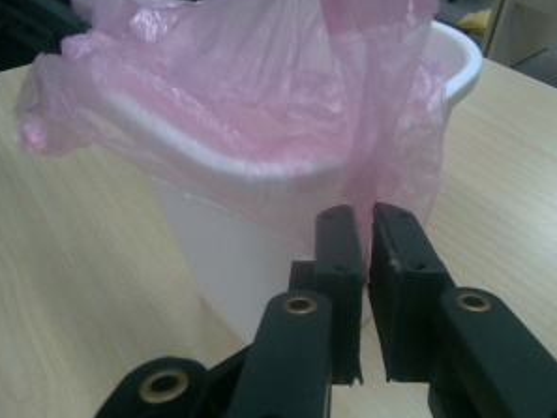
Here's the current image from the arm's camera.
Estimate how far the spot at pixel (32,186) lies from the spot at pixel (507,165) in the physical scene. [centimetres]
39.7 cm
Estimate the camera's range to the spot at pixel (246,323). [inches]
8.8 in
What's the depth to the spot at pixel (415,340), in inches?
3.0 in
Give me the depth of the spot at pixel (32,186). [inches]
13.8 in
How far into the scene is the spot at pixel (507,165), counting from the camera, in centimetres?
33.7 cm
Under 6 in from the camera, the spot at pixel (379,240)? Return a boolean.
true
